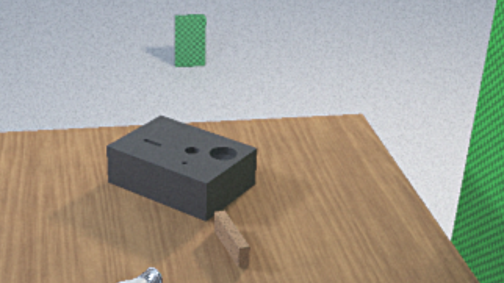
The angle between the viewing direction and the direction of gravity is 62°.
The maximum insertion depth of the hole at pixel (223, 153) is 1.2cm.
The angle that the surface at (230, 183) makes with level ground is 90°.
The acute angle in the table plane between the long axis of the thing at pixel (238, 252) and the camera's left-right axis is 68°.
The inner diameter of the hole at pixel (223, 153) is 4.0cm.
